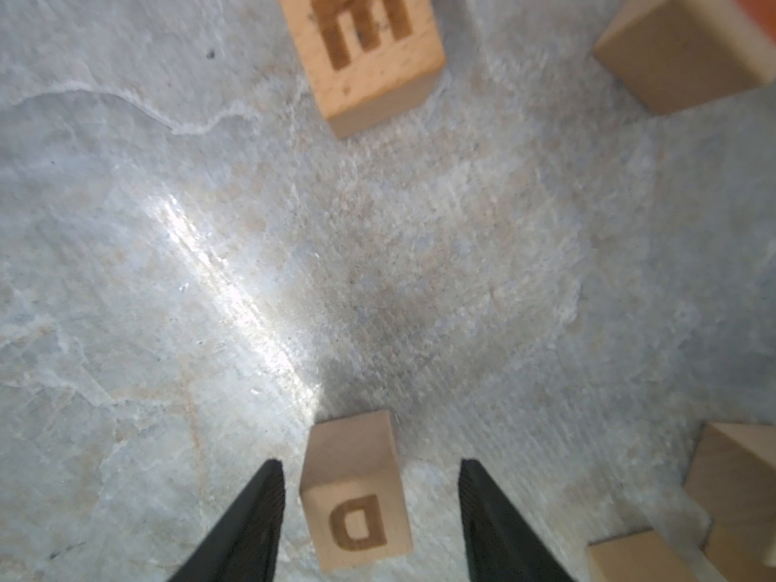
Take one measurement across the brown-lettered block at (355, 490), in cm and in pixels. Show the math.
Real span ~ 2.8 cm
Edges: (302, 500), (401, 482)
Span in pixels = sqrt((401 - 302)**2 + (500 - 482)**2) = 101 px
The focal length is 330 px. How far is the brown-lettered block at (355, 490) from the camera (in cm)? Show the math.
Depth = focal length * real span / span in pixels = 330 * 2.8 / 101 = 9.1 cm
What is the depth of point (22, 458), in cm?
12.8
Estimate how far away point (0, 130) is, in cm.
10.1
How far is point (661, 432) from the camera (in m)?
0.13
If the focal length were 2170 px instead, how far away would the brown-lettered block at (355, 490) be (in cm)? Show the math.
Depth = focal length * real span / span in pixels = 2170 * 2.8 / 101 = 60.2 cm
